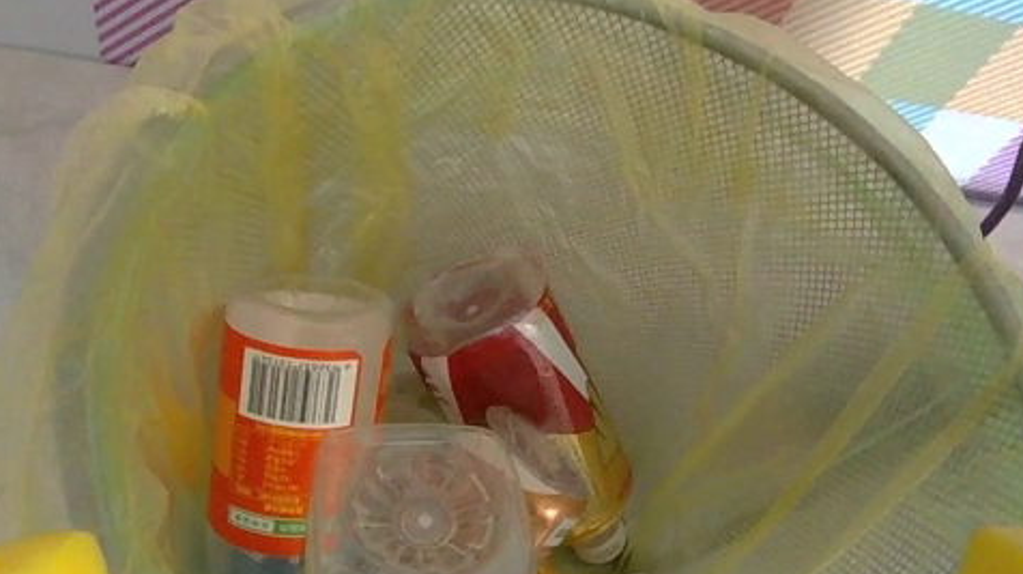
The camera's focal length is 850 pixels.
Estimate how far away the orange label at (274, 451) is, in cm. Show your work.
True size ≈ 6.9 cm
Opposite edges: (255, 550), (294, 349)
Size in the image = √((294 − 255)² + (550 − 349)²) = 205 px
Distance = focal length × true size ÷ size in the image = 850 × 6.9 ÷ 205 = 28.6 cm
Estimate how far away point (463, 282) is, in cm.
37.6
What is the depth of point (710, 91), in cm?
30.2
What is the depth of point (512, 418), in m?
0.358
